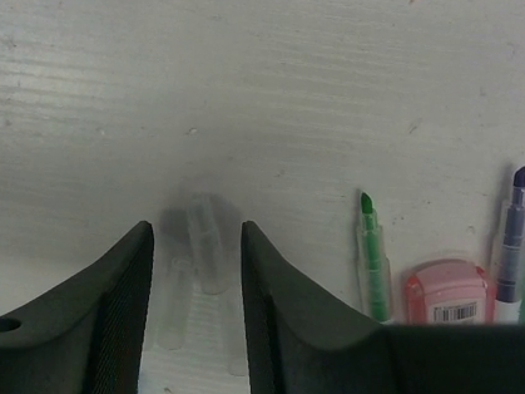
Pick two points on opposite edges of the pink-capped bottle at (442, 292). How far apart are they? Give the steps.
Real span ≈ 2.9 cm
Edges: (404, 292), (494, 292)
Apparent span = 494 - 404 = 90 px
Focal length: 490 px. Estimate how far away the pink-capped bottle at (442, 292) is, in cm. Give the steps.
Depth = focal length * real span / apparent span = 490 * 2.9 / 90 = 15.8 cm
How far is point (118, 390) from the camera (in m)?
0.104
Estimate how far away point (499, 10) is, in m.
0.130
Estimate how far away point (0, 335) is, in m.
0.070
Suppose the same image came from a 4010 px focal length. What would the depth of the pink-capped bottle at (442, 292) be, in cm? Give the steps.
Depth = focal length * real span / apparent span = 4010 * 2.9 / 90 = 129.2 cm
